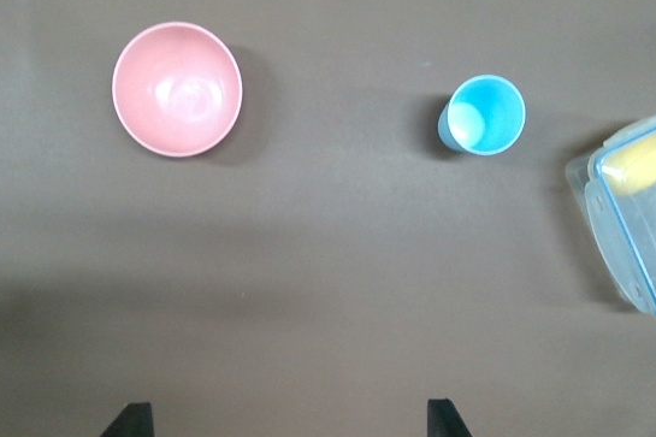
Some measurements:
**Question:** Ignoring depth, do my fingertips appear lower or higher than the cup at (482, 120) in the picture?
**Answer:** Lower

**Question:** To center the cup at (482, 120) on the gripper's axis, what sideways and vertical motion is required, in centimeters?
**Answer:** Right by 19.4 cm / up by 14.7 cm

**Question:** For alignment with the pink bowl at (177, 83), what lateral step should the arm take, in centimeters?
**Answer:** Left by 14.8 cm

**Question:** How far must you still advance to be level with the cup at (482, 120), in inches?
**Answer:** 14.9 in

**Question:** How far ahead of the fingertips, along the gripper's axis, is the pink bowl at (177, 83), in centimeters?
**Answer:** 37.8 cm

